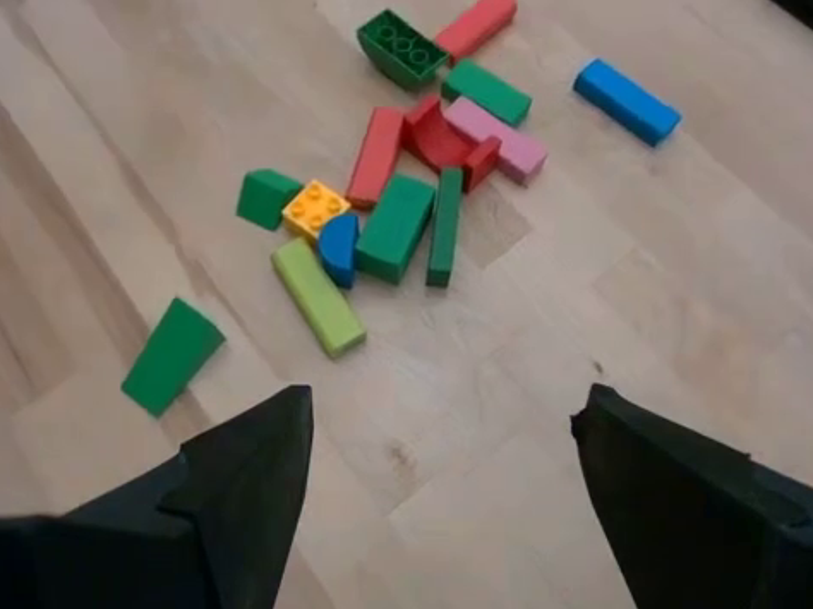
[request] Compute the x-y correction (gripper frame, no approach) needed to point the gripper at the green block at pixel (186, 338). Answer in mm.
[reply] It's 135mm to the left and 73mm down in the gripper's frame.
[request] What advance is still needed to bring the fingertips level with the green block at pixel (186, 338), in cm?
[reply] 20.0cm along the approach axis.
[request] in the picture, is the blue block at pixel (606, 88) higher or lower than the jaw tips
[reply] The blue block at pixel (606, 88) is higher in the picture.
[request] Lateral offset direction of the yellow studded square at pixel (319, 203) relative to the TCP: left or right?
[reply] left
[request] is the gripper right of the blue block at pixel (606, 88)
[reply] No
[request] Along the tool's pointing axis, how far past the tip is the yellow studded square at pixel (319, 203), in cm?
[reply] 25.7cm from the fingertips.
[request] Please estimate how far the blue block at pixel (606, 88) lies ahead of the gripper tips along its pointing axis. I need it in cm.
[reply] 33.1cm or so.
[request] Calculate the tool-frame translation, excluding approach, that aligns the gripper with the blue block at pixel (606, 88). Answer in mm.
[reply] To line the gripper up with the blue block at pixel (606, 88) in its own frame, it should move 137mm to the right and 65mm up.
